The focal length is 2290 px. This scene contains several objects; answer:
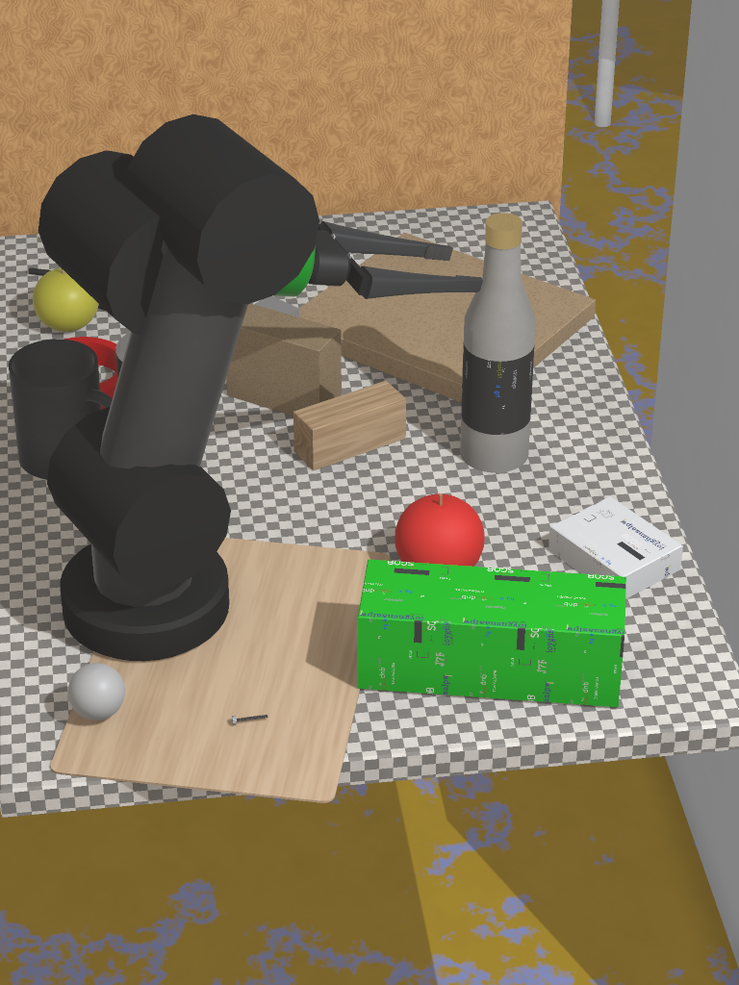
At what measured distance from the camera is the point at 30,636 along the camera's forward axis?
5.915 feet

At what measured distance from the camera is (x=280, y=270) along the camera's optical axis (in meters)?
1.649

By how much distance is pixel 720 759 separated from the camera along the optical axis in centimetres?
239.9

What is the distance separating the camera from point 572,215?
366.3cm

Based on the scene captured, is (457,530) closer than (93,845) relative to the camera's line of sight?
Yes

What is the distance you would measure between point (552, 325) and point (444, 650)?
51.2 cm

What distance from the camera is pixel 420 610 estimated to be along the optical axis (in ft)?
5.622

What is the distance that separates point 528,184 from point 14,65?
535 mm

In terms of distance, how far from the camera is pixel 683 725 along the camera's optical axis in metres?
1.720

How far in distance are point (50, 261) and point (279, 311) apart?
0.279 meters

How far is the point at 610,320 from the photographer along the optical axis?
3.410 meters

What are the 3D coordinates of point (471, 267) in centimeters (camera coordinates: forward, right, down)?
(221.8, 9.8, -21.8)

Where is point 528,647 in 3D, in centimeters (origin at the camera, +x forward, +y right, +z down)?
(170.7, 11.9, 11.6)

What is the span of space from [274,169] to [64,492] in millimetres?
312

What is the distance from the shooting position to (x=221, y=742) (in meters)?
1.702

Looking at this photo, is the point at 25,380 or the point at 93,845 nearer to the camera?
the point at 25,380

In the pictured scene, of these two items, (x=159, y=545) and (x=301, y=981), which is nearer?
(x=159, y=545)

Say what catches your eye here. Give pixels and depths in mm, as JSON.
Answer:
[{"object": "bottle", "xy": [498, 356], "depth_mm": 1909}]
